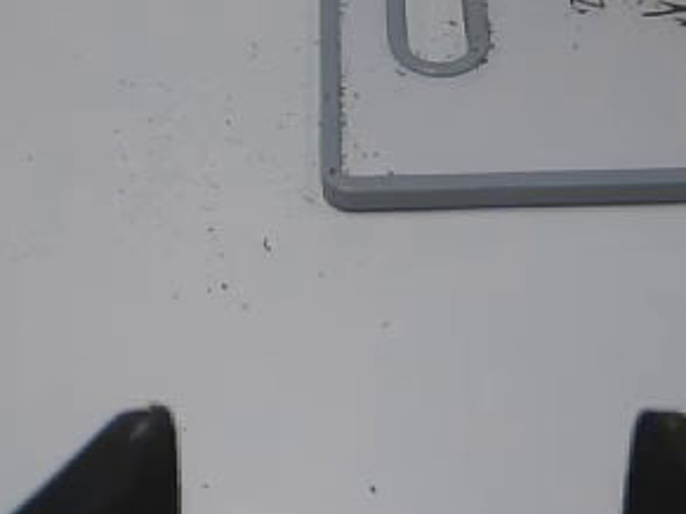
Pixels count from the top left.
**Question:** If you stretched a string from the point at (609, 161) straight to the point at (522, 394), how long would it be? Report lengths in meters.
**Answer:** 0.101

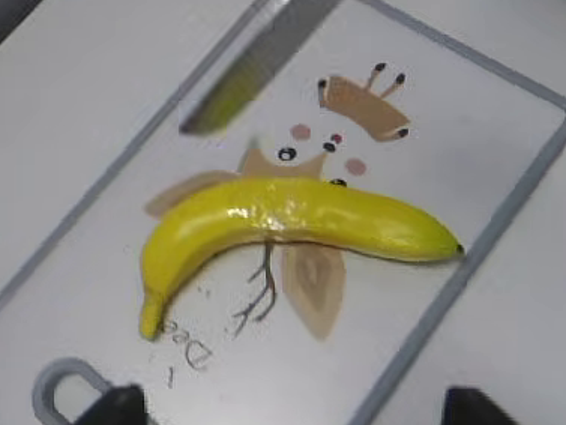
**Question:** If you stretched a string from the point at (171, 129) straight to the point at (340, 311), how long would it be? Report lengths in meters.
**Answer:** 0.160

